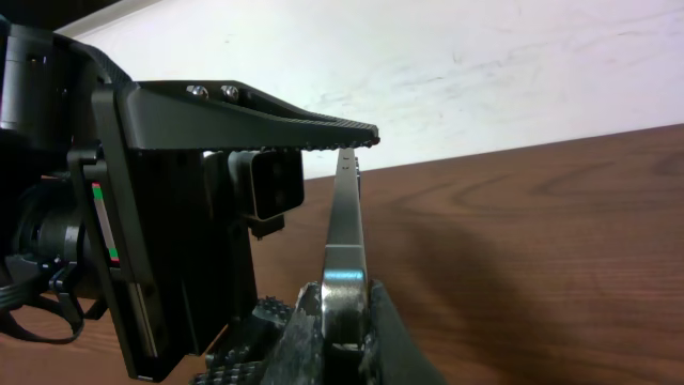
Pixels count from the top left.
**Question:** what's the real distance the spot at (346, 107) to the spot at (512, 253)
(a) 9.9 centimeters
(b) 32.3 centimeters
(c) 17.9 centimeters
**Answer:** (b)

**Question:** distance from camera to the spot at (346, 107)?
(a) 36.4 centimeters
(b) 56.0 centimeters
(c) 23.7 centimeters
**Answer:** (b)

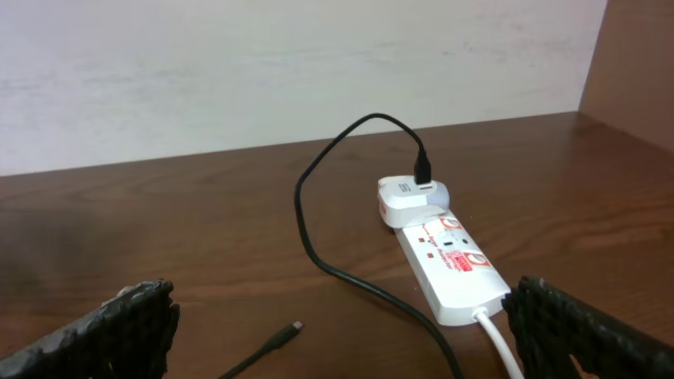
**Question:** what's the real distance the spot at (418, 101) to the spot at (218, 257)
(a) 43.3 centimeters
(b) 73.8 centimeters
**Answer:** (a)

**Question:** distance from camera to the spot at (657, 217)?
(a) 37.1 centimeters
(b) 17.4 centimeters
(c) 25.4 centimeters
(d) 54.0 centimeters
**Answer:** (a)

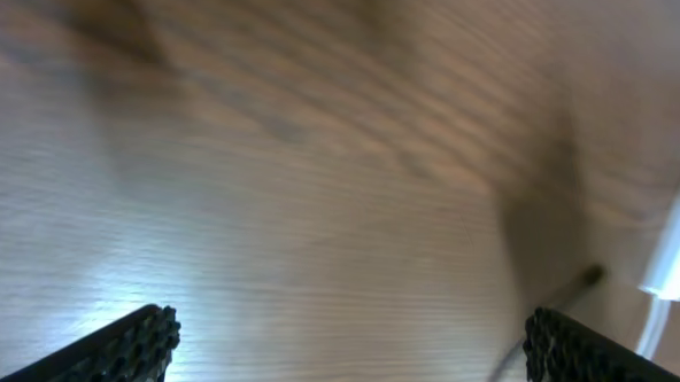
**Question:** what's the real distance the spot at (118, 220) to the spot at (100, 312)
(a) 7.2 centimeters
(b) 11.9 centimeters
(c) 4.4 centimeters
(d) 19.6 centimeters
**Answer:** (c)

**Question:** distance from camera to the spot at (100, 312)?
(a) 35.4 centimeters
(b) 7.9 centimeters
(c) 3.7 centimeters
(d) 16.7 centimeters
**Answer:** (d)

